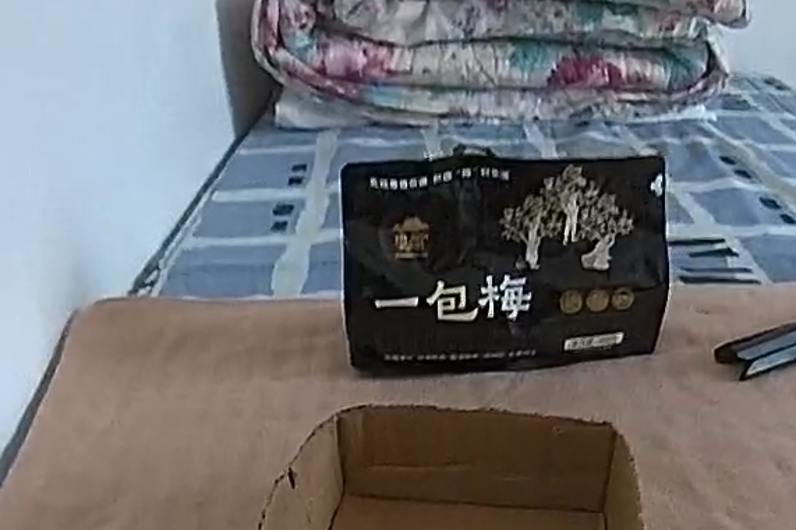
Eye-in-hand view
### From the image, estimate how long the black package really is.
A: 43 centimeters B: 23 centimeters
B

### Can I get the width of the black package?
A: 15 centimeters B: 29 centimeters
A

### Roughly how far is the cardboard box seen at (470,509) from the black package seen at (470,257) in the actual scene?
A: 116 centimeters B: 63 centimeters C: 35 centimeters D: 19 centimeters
D

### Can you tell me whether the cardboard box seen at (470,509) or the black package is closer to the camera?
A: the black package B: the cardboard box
B

